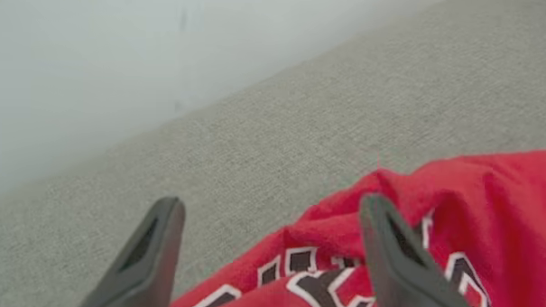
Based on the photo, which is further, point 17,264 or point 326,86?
point 326,86

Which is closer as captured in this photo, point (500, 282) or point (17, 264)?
point (500, 282)

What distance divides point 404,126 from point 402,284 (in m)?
0.212

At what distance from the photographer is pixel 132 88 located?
469 millimetres

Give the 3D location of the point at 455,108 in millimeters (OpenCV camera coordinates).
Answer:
(117, -29, 289)

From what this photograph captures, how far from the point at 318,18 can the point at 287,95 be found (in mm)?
270

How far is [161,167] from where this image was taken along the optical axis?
0.923ft

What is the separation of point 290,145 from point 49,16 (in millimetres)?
265

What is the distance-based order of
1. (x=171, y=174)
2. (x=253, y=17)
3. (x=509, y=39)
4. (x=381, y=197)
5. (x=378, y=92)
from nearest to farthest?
(x=381, y=197)
(x=171, y=174)
(x=378, y=92)
(x=509, y=39)
(x=253, y=17)

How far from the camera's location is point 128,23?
435 millimetres

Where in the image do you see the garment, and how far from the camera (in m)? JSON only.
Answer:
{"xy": [541, 235], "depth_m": 0.143}

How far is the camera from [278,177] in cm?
25.4

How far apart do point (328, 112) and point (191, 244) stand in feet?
0.446

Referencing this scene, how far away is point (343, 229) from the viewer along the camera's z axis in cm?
15.4

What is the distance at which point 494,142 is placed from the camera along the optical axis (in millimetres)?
260

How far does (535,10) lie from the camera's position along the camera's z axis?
15.65 inches

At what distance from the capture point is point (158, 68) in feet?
1.560

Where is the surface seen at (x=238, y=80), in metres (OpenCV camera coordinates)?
(-0.042, -0.088, 0.543)
